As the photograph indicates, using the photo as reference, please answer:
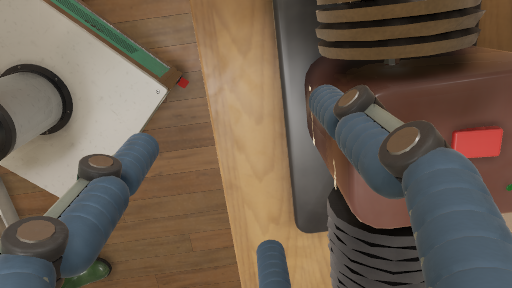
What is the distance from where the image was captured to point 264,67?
396 millimetres

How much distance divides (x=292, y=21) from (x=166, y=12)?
931 millimetres

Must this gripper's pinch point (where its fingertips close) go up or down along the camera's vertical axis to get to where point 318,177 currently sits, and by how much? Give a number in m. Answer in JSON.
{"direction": "down", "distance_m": 0.025}

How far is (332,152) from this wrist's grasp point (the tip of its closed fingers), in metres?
0.14

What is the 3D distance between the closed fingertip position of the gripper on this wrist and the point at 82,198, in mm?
77

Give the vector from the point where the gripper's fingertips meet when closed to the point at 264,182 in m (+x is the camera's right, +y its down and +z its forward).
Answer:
(0.015, 0.033, 0.285)

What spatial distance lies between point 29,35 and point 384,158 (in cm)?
103.7

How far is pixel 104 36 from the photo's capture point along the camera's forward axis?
3.168 ft

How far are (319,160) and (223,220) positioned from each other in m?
1.12

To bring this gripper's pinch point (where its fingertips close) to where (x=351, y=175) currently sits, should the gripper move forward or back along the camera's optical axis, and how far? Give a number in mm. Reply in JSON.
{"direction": "forward", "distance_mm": 73}

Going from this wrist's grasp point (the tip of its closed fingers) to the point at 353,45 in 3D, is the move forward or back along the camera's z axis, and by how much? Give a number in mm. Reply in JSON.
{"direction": "forward", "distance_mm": 75}

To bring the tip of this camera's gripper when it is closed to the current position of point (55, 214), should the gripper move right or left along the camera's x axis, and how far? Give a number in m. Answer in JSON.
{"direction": "left", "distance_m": 0.055}

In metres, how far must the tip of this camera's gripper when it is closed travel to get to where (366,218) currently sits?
0.13

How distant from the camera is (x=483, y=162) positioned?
0.783 ft

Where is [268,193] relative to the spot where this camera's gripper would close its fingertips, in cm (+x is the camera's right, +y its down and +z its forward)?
(2.1, 4.9, 29.2)

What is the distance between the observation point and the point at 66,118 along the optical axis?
952 mm

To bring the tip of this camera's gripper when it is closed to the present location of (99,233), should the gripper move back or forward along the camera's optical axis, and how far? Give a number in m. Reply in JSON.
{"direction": "back", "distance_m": 0.066}

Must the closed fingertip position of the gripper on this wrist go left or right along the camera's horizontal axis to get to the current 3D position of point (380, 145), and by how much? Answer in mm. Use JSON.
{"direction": "right", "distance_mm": 37}

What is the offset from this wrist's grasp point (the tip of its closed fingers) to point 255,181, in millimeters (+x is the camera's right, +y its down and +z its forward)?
(4, 32, 284)

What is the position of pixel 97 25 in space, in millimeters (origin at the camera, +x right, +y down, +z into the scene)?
(-462, -345, 1003)
